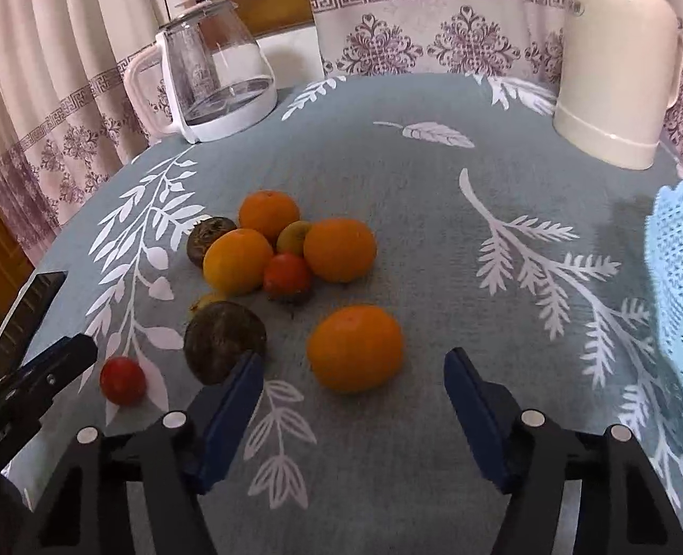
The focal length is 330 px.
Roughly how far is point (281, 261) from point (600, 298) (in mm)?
181

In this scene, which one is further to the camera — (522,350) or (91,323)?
(91,323)

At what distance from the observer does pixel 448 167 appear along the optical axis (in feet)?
0.78

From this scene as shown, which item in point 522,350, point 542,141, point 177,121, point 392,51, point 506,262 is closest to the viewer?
point 522,350

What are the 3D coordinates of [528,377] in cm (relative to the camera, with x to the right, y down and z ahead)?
(8.4, 4.6, 12.6)

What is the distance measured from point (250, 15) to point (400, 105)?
0.40m

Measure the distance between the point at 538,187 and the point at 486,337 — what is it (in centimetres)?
13.6

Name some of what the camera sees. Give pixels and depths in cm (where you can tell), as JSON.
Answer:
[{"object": "cream thermos", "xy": [617, 51]}, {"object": "lone orange", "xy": [355, 347], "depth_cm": 12.8}]

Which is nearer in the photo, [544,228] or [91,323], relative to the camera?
[544,228]

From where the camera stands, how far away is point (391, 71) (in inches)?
18.37

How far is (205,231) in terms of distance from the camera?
0.702 ft

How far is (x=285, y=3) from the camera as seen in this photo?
16.73 inches

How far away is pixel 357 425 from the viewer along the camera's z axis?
0.13 m

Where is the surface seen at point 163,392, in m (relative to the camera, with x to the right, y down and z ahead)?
(-0.103, 0.066, 0.160)

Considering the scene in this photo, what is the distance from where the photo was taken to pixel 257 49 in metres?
0.36

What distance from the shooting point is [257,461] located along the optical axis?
12.7cm

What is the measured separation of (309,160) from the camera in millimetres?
284

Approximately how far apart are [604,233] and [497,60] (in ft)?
1.23
